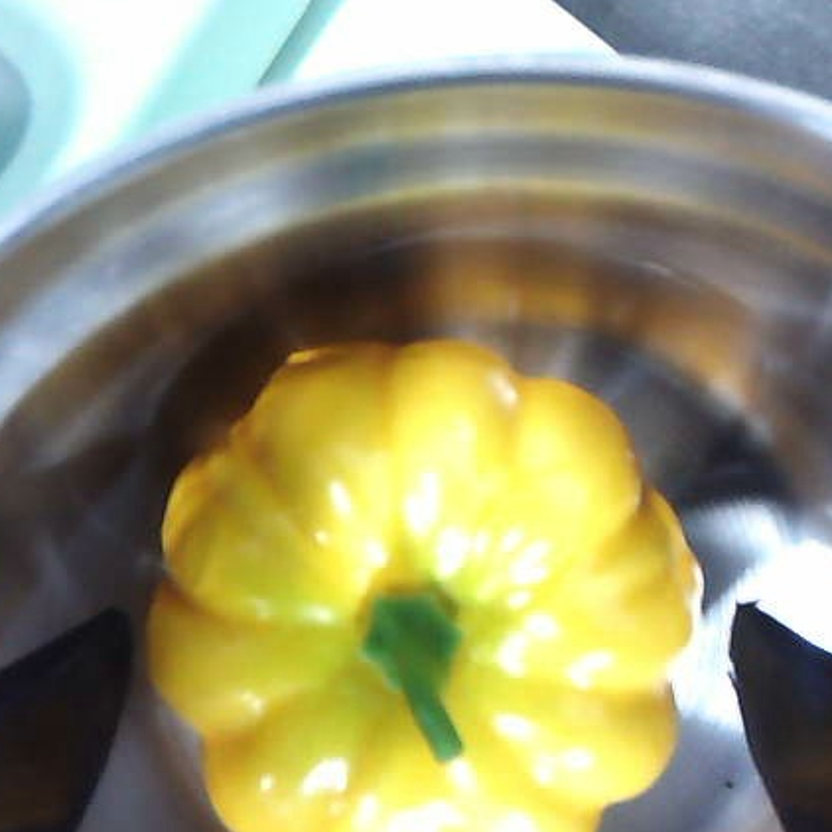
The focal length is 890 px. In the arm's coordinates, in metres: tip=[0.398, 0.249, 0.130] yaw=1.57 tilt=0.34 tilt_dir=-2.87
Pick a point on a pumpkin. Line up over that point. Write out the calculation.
Pumpkin: at (422, 742)
Going straight down, the gripper lands at: (436, 636)
Error right in the image ≈ -0.001 m
Error up in the image ≈ -0.011 m
Image right, in the arm's axes = (cos(yaw), sin(yaw)) = (cos(1.57), sin(1.57)) = (0.001, 1.000)
Image up, in the arm's axes = (-sin(yaw), cos(yaw)) = (-1.000, 0.001)
Move = error right * image right + error up * image up = -0.001 * (0.001, 1.000) + (-0.011) * (-1.000, 0.001) = (0.011, -0.001) m
Target = tip + move = (0.398, 0.249) + (0.011, -0.001) = (0.409, 0.248) m
Length of the move = sqrt(0.011^2 + (-0.001)^2) = 0.011 m
Lined up to begin with (within 0.02 m)? 0.011 < 0.02, so yes
